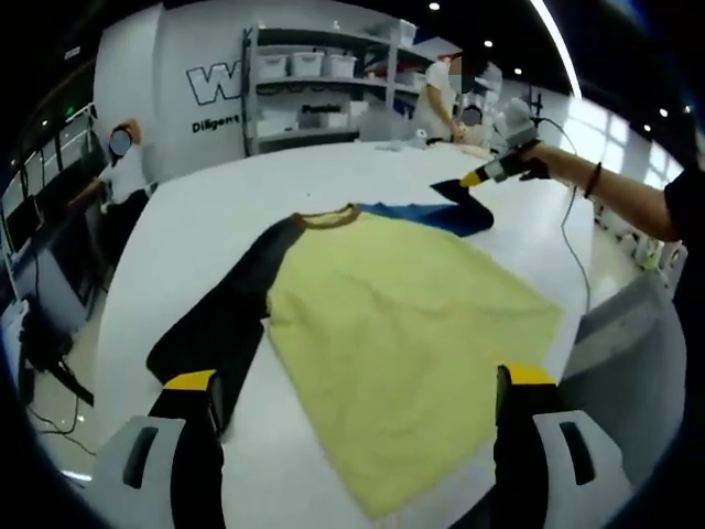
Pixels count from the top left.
What is the distance between the garment at (398, 320) and the spot at (415, 317), measured point to point, in millimeters?
Answer:
Estimated: 22 millimetres.
What is the distance between the spot at (343, 338) and the spot at (345, 362), measured point to point, in millimeters?
Answer:
Estimated: 27 millimetres.
What is the distance between the spot at (186, 237) and the spot at (539, 287), measured point to point, in millimeters?
Answer:
Estimated: 659 millimetres.
What is the distance between the spot at (340, 376) and the spot at (339, 218), measured point to point, in millimeters?
Answer:
Estimated: 294 millimetres.
Give me the depth of the garment at (398, 320). Give it in millimeters.
Answer:
Approximately 256 millimetres.
